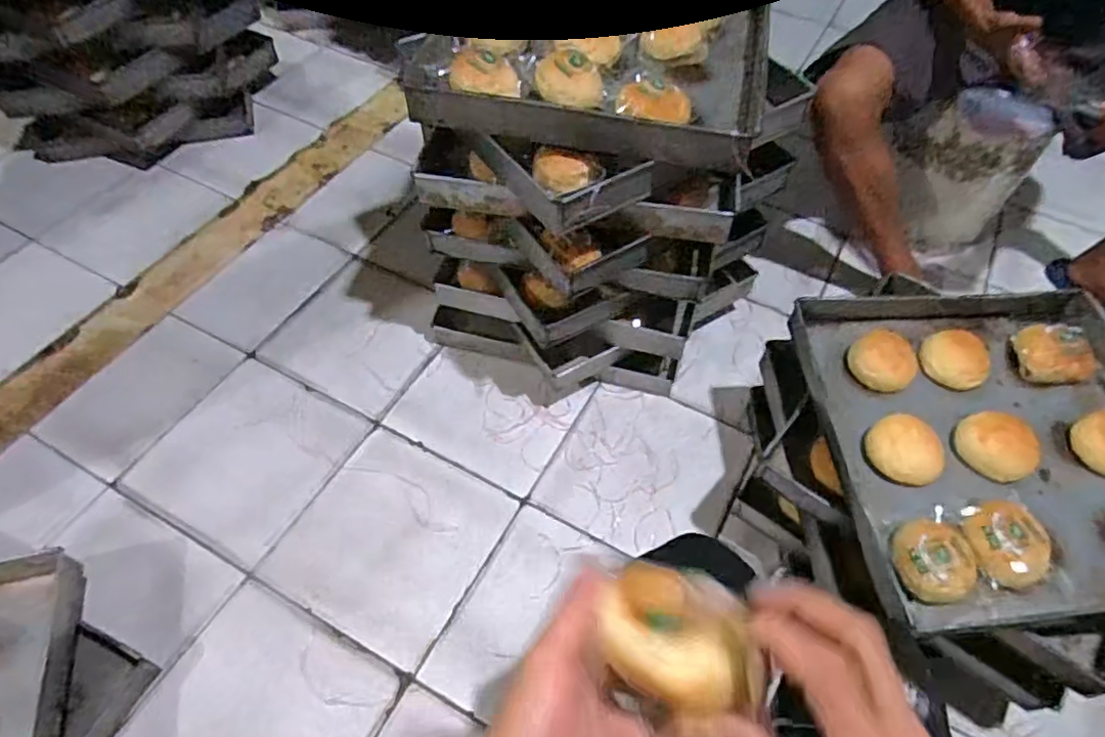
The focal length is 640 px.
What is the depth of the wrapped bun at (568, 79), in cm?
85.7
